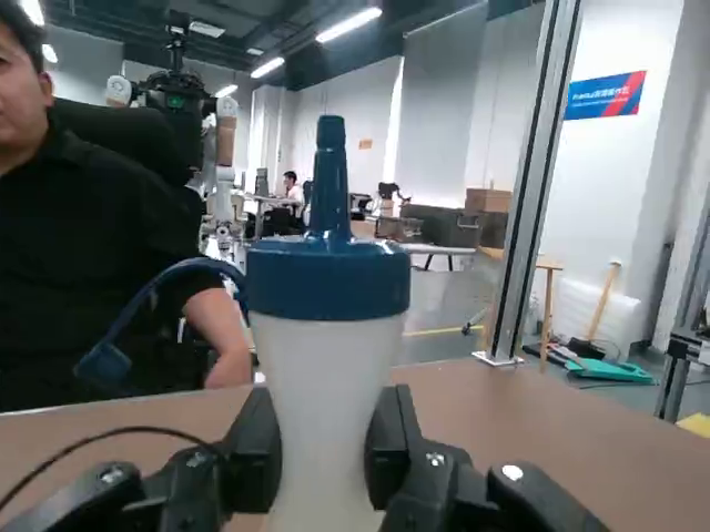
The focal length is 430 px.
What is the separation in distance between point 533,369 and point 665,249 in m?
3.301

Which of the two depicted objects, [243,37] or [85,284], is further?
[243,37]

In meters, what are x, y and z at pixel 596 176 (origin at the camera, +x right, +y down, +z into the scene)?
(1.801, -0.711, 3.227)

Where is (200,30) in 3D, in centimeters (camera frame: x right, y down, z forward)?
(-221.8, -337.3, 596.7)

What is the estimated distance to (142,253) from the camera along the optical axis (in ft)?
2.522

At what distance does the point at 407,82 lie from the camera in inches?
219.44

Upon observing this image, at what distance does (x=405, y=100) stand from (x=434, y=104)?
1.846 feet

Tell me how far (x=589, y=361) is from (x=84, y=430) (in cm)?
306.8

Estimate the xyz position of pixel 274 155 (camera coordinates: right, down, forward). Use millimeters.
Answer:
(-1223, -1679, 6258)

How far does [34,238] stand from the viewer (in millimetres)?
659

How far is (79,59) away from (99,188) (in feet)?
22.594

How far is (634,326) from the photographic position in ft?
9.931

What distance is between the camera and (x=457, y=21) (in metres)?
4.921

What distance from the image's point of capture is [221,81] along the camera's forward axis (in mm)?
6273

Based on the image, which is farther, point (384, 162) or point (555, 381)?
point (384, 162)

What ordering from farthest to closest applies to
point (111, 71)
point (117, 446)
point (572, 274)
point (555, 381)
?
point (111, 71) → point (572, 274) → point (555, 381) → point (117, 446)

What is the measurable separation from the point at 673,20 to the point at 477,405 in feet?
11.590

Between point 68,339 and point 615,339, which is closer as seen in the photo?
point 68,339

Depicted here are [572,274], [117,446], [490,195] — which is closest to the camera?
[117,446]

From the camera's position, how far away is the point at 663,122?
291.0 cm

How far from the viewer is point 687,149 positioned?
121.88 inches

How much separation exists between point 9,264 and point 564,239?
3539 mm

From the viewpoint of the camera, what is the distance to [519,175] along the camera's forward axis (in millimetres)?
635
